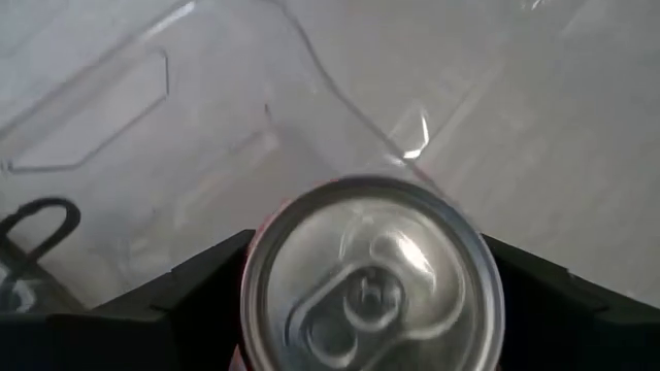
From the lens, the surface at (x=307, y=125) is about 24.7 cm away.
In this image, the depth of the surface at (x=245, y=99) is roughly 24.9 cm.
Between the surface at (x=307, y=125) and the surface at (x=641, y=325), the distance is 21.8 cm.
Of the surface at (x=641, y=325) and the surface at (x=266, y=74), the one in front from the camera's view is the surface at (x=641, y=325).
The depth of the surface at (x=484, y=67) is 25.9 cm.
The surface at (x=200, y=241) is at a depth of 23.1 cm.
